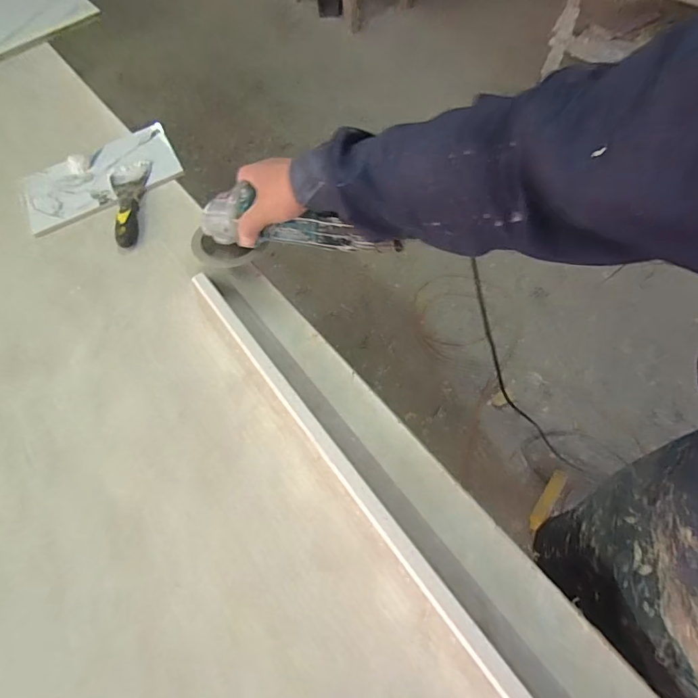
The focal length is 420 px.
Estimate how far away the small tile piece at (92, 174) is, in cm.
74.9
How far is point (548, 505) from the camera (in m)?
1.197
